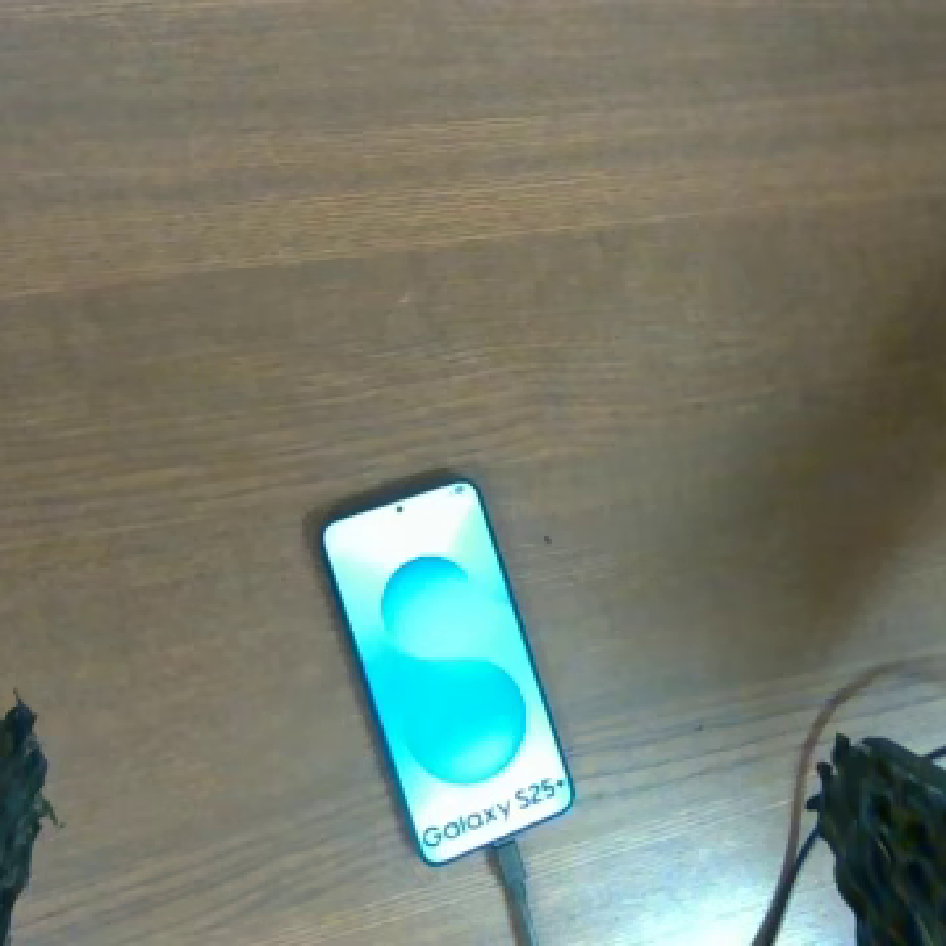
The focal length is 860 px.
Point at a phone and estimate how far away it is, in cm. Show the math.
Location: (421, 582)
Endpoints: (395, 501), (501, 836)
Size in pixels = √((501 - 395)² + (836 - 501)²) = 351 px
Actual size ≈ 15.6 cm
Depth = focal length × actual size / size in pixels = 860 × 15.6 / 351 = 38.2 cm
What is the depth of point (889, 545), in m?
0.450
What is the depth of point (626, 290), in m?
0.426
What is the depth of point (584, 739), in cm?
39.9
